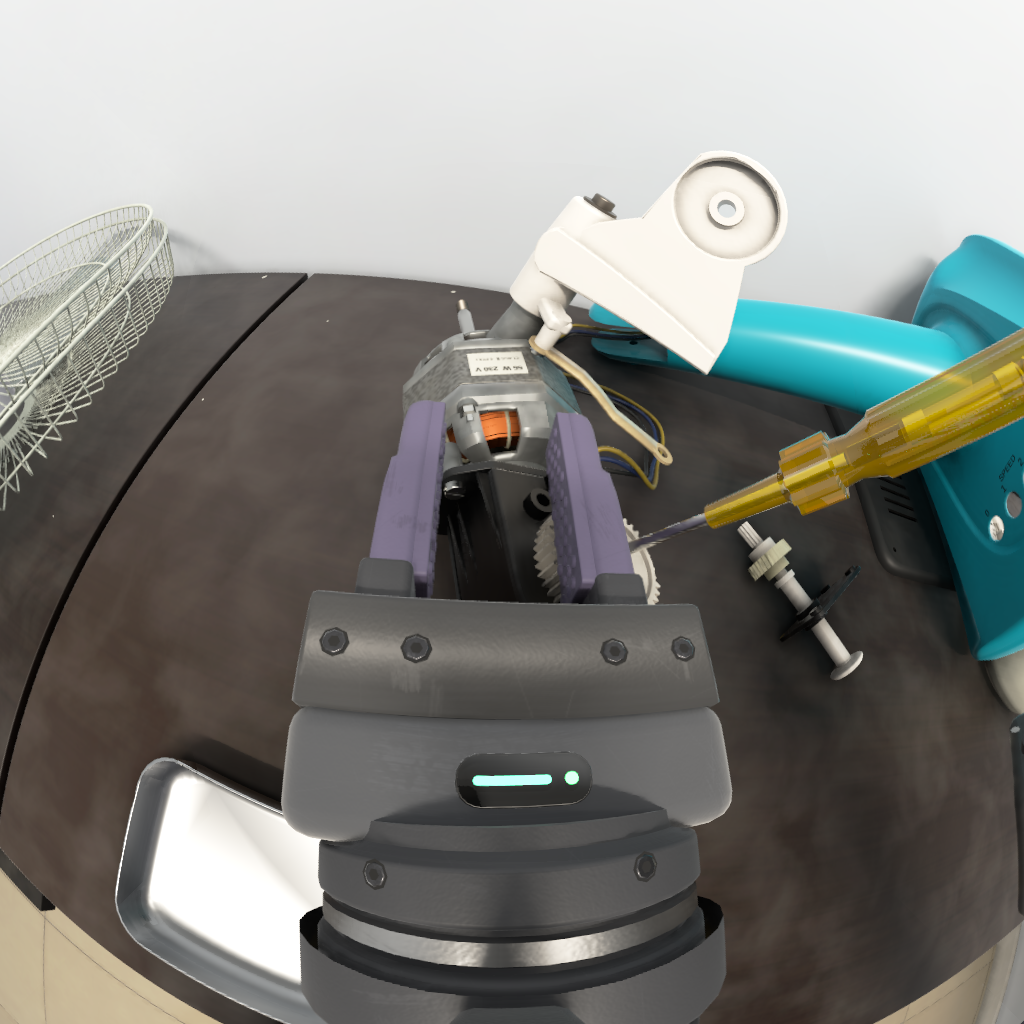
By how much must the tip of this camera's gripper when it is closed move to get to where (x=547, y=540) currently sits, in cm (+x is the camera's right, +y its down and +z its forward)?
(1.3, 3.2, -1.1)

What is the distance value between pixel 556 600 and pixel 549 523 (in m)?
0.021

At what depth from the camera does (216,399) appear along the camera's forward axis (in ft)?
0.806

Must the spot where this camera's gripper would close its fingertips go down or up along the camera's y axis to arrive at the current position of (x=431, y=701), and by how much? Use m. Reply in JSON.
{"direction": "down", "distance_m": 0.052}

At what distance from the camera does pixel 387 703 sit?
0.192 ft

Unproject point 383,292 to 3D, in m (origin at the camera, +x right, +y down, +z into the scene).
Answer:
(-0.107, -0.183, 0.330)

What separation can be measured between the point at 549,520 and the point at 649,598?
0.120 ft

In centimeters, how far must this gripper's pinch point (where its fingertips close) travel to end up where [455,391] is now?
4.0

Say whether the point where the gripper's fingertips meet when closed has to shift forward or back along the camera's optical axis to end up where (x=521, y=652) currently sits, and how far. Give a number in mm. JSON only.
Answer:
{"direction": "back", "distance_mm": 61}

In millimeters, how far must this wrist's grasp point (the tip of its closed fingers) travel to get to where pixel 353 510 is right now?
114

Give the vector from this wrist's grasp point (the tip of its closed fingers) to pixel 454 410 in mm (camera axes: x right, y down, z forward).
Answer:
(-17, -12, 29)

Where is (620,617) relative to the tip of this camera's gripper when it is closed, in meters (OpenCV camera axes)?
(0.022, 0.042, -0.055)

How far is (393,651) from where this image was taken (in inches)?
2.51

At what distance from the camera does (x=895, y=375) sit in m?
0.190

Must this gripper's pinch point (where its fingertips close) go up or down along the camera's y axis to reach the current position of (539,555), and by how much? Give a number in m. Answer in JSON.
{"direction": "down", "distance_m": 0.036}

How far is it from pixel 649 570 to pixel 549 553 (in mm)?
36

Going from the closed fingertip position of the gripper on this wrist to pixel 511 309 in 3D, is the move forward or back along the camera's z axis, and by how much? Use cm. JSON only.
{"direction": "forward", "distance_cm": 4.8}

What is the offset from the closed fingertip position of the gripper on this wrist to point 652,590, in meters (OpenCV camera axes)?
(0.045, 0.047, -0.004)

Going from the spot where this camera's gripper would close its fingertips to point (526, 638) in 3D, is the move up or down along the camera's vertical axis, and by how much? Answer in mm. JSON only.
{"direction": "down", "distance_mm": 44}

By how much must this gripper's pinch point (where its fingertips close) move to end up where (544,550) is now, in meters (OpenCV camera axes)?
(0.013, 0.035, -0.012)
